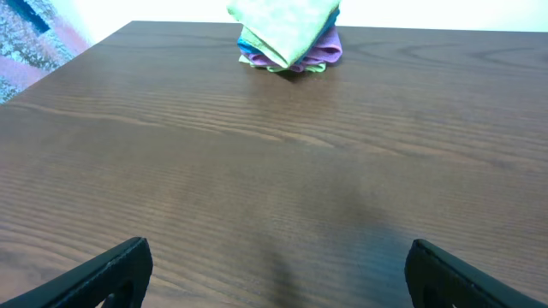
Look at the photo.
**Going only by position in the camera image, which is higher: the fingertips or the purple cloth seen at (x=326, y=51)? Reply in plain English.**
The purple cloth seen at (x=326, y=51) is higher in the camera image.

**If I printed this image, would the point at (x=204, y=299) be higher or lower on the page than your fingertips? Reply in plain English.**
The point at (x=204, y=299) is lower in the image.

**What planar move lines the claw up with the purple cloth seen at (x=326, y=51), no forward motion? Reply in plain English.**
In the plane perpendicular to the gripper's axis, the tool must move to align with the purple cloth by 0.076 meters right and 0.027 meters up.

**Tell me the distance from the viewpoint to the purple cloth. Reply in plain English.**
The range from the camera to the purple cloth is 0.421 meters.

